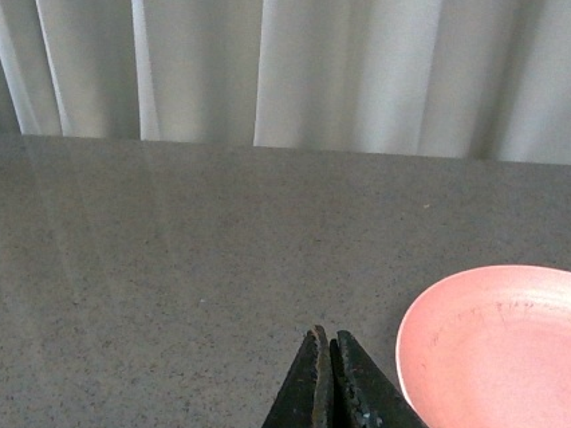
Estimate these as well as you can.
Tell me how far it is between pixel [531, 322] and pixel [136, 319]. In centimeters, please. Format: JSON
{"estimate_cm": 31.2}
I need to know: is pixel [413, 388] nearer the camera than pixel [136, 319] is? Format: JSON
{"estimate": true}
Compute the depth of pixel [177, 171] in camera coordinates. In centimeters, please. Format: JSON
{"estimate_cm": 65.0}
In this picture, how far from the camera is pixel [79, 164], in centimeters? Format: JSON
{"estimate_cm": 67.0}
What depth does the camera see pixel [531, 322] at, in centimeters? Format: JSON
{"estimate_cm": 41.5}
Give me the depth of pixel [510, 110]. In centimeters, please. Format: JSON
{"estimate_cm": 65.2}
